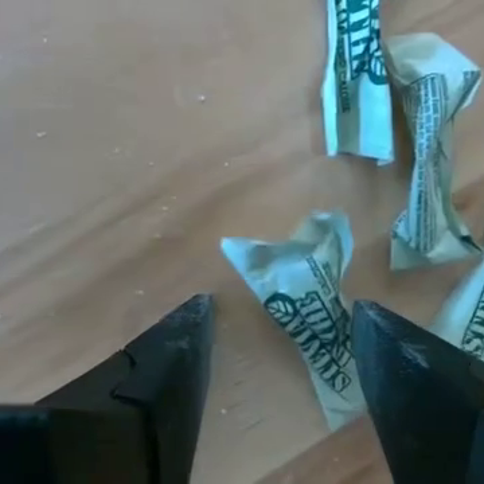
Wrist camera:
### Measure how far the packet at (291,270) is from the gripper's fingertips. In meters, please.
0.018

